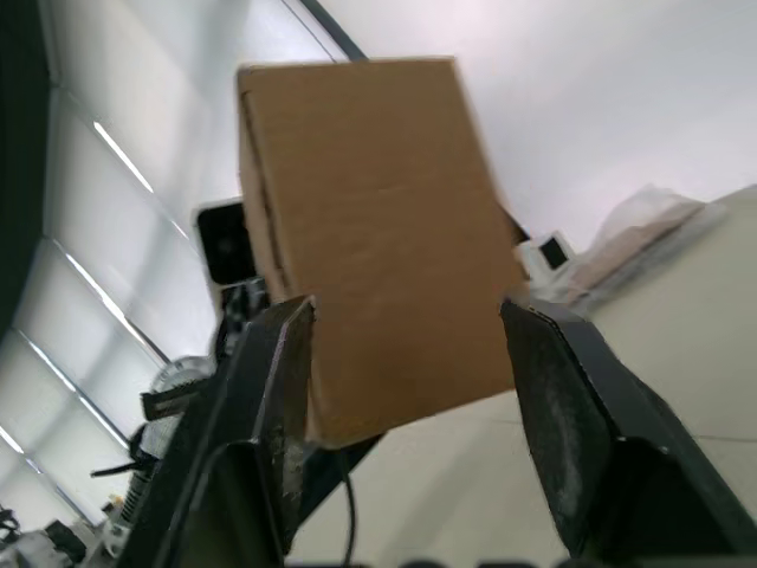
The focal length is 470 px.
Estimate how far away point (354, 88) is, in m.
0.12
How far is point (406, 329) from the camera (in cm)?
11.2
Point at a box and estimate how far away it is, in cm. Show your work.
Location: (380, 224)
Edges: (329, 64), (434, 413)
Apparent span = √((434 − 329)² + (413 − 64)²) = 364 px
True span ≈ 9.1 cm
Depth = focal length × true span ÷ apparent span = 470 × 9.1 ÷ 364 = 11.8 cm
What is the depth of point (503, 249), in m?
0.12
